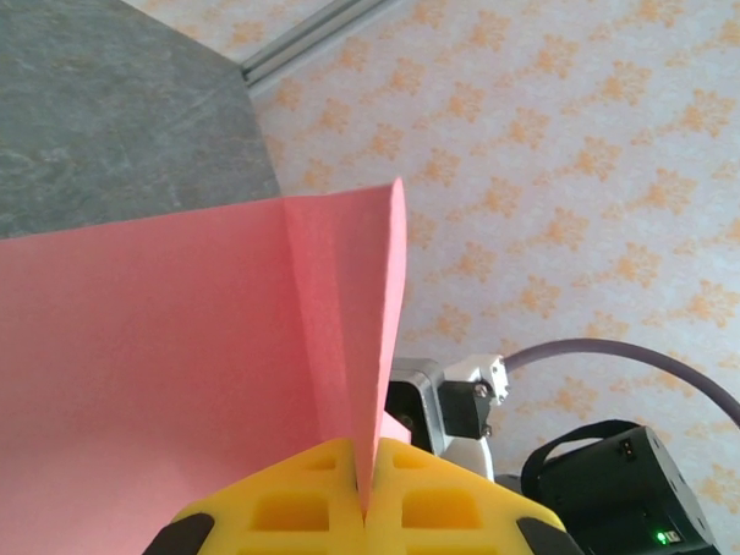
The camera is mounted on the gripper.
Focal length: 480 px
(1) Depth to point (225, 67), please.
Solution: 691 mm
(2) Depth to point (51, 50), please.
Solution: 424 mm
(3) Depth to point (502, 340), please.
Solution: 659 mm
